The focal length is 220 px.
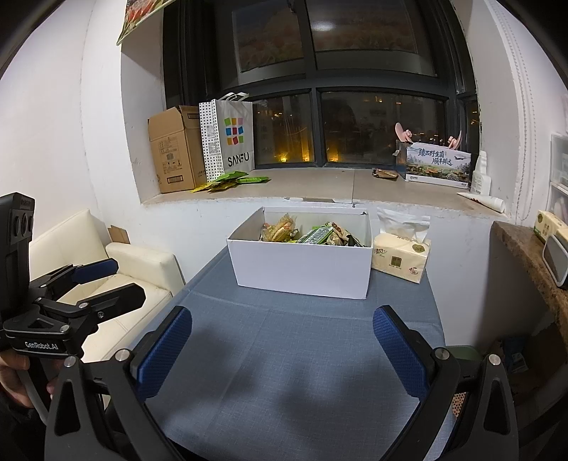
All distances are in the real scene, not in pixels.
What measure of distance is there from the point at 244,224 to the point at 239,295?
0.163 metres

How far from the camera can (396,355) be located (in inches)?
3.12

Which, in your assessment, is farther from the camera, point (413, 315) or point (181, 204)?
point (181, 204)

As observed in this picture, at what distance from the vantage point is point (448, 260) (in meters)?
0.520

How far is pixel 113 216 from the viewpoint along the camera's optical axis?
3.311 feet

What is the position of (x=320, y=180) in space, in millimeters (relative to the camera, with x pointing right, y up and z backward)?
(151, 240, -777)

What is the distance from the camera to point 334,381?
0.866ft

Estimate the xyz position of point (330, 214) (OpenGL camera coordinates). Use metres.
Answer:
(0.130, 0.079, -0.547)

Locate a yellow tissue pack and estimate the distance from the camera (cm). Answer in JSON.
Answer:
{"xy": [401, 259], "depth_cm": 41.7}

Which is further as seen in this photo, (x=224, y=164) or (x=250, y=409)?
(x=224, y=164)

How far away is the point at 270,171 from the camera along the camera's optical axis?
105.1 cm

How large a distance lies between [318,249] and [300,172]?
68.8 centimetres

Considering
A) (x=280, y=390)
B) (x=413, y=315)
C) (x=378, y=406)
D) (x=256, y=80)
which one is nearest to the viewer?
(x=378, y=406)

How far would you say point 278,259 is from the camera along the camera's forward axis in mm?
414

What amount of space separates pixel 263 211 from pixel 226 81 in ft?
3.683

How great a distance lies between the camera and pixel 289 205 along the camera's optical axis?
2.059ft

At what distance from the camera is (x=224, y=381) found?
278 millimetres

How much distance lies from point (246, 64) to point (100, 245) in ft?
4.644
